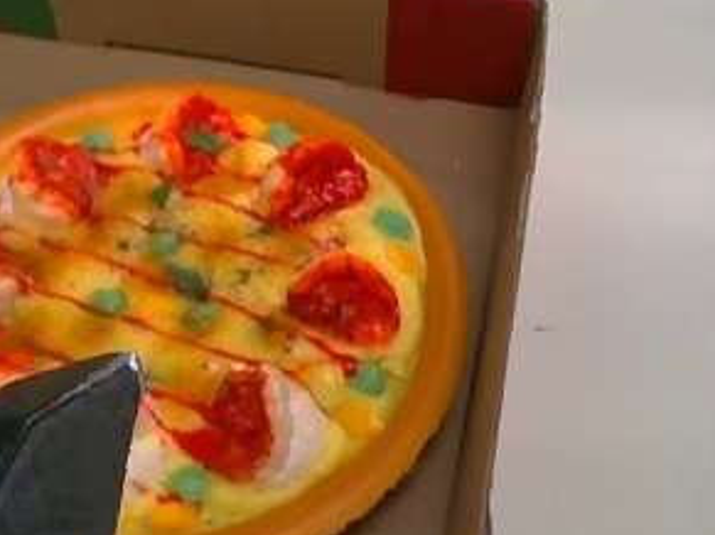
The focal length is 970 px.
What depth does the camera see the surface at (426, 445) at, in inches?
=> ~9.3 in
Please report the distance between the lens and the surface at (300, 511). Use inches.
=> ~8.2 in
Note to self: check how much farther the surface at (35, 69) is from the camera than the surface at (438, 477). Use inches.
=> ~3.9 in
